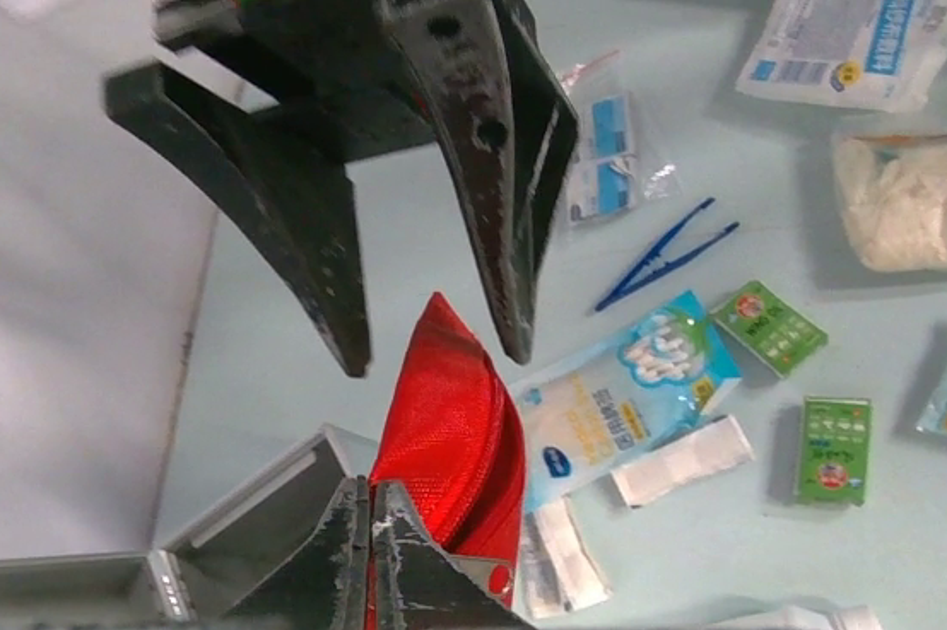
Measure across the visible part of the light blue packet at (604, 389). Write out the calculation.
True span ~ 8.5 cm
Opposite edges: (583, 351), (640, 454)
Span in the image = sqrt((640 - 583)**2 + (454 - 351)**2) = 118 px
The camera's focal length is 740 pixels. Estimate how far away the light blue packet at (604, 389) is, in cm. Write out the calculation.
Distance = focal length * true span / span in the image = 740 * 8.5 / 118 = 53.3 cm
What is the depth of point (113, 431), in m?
0.646
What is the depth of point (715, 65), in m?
0.526
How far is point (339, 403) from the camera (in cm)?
61.3
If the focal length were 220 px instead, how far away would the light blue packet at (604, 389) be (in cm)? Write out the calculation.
Distance = focal length * true span / span in the image = 220 * 8.5 / 118 = 15.8 cm
